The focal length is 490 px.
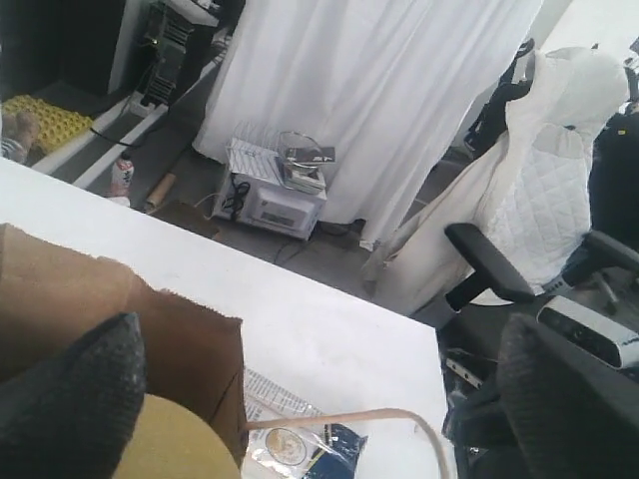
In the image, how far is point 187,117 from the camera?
7.513ft

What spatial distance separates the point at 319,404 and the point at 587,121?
104.2cm

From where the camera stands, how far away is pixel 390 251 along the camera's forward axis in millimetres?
1304

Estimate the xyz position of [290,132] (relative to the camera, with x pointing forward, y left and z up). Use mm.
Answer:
(2011, 117, 348)

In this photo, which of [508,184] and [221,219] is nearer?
[508,184]

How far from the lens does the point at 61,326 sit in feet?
0.984

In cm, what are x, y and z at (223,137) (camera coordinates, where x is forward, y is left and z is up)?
(206.7, 40.1, 33.6)

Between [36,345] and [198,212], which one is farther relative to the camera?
[198,212]

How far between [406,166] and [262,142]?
0.606 m

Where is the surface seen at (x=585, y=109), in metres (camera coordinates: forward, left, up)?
(1.188, -0.639, 0.258)

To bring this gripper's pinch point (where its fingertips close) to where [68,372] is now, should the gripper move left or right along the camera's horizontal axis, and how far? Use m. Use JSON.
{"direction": "left", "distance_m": 0.046}

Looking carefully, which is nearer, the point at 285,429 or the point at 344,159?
the point at 285,429

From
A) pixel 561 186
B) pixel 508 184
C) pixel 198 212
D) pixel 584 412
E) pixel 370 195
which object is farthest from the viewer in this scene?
pixel 370 195

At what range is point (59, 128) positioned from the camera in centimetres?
166.7

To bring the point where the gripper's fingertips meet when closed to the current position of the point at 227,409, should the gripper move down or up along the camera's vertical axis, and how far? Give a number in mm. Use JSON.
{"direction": "down", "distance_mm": 75}

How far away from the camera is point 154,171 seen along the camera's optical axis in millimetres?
1848

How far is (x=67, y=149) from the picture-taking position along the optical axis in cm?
168.2

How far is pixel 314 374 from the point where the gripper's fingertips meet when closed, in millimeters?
533

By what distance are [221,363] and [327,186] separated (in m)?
1.788

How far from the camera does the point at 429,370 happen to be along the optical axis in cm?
71.8

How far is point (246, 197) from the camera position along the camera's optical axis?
73.17 inches

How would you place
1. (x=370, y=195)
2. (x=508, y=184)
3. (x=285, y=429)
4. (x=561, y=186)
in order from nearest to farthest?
(x=285, y=429)
(x=508, y=184)
(x=561, y=186)
(x=370, y=195)

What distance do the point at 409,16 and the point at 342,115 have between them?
43.1 centimetres

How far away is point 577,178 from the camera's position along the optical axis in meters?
1.325

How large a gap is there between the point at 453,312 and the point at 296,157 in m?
0.939

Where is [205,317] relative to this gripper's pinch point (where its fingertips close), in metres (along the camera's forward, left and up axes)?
(0.166, 0.067, -0.026)

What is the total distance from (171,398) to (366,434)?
0.340 metres
